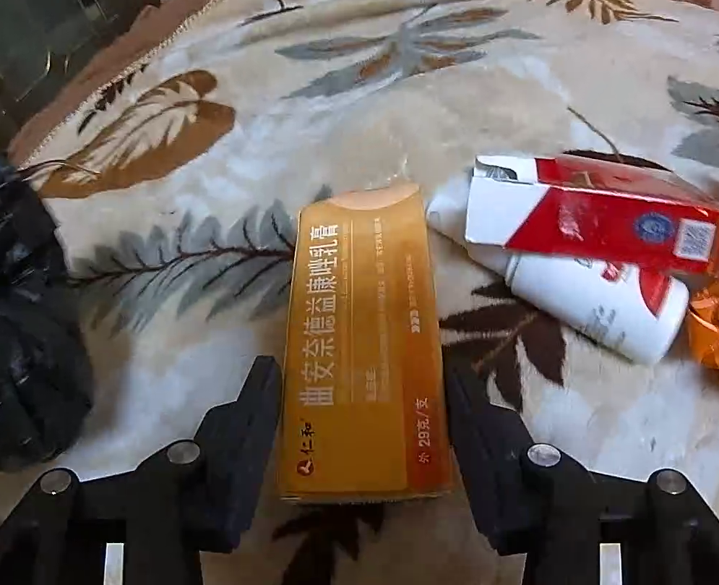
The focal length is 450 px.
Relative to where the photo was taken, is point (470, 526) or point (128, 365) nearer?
point (470, 526)

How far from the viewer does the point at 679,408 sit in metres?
0.118

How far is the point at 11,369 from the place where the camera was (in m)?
0.095

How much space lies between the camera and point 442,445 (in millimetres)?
107

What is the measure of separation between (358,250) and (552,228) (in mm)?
62

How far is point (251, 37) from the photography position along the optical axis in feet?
1.006

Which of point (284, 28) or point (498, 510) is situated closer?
point (498, 510)

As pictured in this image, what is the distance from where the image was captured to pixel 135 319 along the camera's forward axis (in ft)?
0.592

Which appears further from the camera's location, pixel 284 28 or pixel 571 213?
pixel 284 28

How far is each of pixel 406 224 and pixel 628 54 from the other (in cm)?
22.1

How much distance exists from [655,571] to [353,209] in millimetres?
140

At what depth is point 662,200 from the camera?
107mm

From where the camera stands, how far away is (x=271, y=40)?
0.299m

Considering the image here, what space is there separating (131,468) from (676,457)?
0.620 ft

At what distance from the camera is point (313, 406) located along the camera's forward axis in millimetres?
115

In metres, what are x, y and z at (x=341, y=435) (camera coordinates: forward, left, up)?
(0.110, 0.005, -0.037)

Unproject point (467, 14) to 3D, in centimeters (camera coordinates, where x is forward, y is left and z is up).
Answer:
(27.0, -7.9, 20.0)
